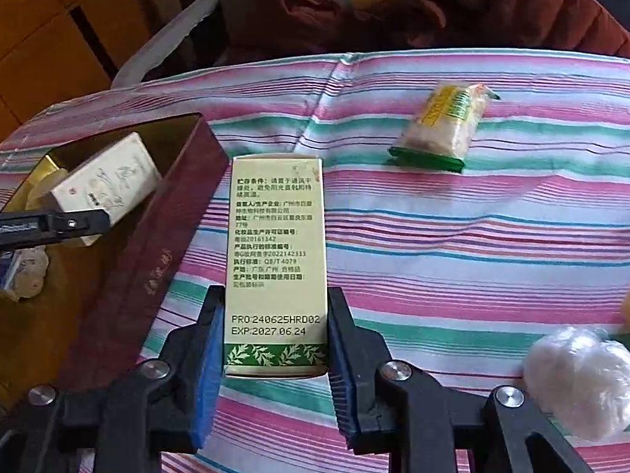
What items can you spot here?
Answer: I can see a printed carton, a black gripper, an open dark red box with items inside, a small green-edged packet, a crumpled clear plastic bundle and a striped cloth.
gripper aperture needed for the pale green printed carton at column 276, row 253? Reply in plain English.
Answer: My estimate is 1.2 inches.
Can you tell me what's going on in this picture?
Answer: A black two-fingered gripper is holding a pale printed carton upright over a striped cloth, with an open dark red box and a small packet nearby.
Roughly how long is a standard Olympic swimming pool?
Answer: 50 metres
